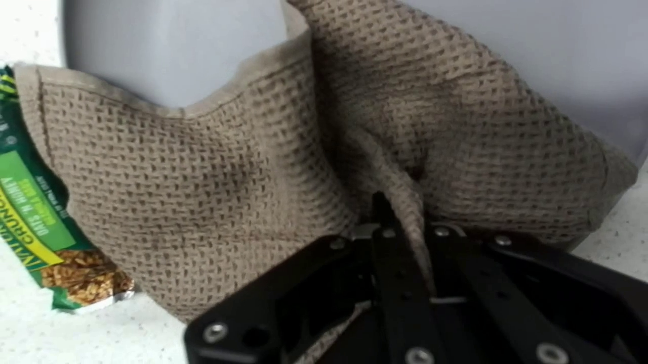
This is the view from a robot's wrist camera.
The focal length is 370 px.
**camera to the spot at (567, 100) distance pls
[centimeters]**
Approx. 17.3 centimeters.

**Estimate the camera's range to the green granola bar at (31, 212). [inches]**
Approx. 7.1 inches.

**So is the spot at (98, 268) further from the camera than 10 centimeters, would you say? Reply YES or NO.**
YES.

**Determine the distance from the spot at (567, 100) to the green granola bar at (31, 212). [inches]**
Approx. 10.4 inches.

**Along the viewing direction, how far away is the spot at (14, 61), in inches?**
Approx. 7.1 inches.

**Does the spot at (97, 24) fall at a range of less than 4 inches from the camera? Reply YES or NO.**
NO.

